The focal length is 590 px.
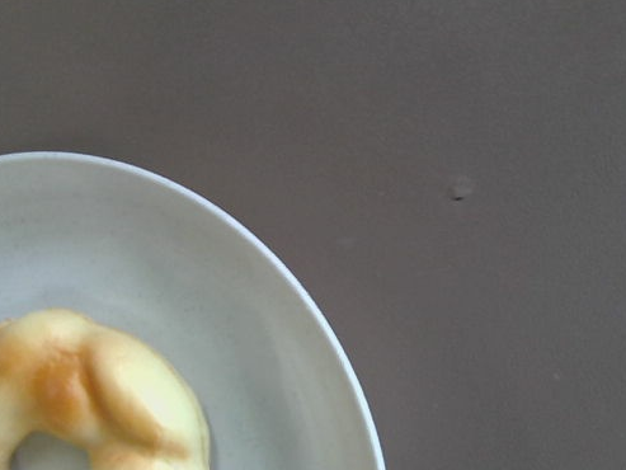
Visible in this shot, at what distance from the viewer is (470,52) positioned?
162mm

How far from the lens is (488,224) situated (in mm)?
159

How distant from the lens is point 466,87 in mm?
162

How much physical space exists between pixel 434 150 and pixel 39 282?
4.82 inches

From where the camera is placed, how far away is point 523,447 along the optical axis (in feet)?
0.504

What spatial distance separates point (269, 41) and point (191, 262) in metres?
0.069

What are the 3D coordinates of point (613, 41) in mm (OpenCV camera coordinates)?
(78, -50, 155)

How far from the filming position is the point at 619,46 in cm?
15.5

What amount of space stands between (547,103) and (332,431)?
0.340ft

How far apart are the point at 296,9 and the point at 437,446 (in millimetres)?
129

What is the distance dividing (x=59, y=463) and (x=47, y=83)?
11.7cm

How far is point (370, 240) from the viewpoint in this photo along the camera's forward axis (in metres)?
0.165

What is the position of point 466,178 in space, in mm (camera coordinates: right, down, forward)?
(42, -15, 161)

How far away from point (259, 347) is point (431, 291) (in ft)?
0.163

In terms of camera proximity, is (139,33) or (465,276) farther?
(139,33)

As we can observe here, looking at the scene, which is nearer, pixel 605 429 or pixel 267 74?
pixel 605 429

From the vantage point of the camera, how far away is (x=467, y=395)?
6.19 inches

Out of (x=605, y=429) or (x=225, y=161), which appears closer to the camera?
(x=605, y=429)

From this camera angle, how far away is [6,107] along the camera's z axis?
0.626 ft

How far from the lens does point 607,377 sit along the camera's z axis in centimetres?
15.1

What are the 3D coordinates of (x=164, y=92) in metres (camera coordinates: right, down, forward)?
(-0.045, -0.044, 0.180)
